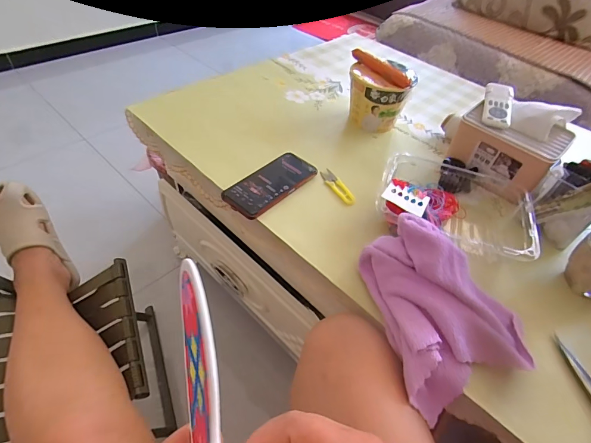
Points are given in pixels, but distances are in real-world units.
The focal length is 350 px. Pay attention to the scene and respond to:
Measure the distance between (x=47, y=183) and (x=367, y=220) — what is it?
4.370 feet

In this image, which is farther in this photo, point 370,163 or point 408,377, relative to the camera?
point 370,163

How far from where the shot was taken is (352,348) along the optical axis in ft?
1.359

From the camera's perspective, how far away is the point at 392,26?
57.36 inches

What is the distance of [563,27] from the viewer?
4.488 feet

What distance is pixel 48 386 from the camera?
501mm

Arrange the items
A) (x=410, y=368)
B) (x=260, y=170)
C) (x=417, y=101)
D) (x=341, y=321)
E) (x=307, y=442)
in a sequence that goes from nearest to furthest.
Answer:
1. (x=307, y=442)
2. (x=410, y=368)
3. (x=341, y=321)
4. (x=260, y=170)
5. (x=417, y=101)

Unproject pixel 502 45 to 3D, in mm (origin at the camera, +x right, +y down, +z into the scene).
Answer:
(762, -647, 1276)

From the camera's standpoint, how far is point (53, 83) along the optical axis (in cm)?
182.5

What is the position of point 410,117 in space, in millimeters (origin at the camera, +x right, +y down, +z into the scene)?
(261, -234, 788)

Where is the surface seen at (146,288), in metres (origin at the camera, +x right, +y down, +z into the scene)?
(-0.429, 0.193, 1.029)

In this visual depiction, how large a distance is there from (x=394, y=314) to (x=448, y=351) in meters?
0.071

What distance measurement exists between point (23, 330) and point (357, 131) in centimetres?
70.5

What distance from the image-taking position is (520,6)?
1435mm

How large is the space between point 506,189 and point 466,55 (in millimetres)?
932

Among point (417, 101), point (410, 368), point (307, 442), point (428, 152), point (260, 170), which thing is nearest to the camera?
point (307, 442)

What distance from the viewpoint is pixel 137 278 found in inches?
40.60

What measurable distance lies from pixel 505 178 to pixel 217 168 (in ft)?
1.647

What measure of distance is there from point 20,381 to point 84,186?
3.173 ft

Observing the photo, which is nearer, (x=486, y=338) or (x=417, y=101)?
(x=486, y=338)

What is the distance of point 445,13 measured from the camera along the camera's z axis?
5.036ft

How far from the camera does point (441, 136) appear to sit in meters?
0.744

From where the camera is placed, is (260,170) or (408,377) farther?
(260,170)
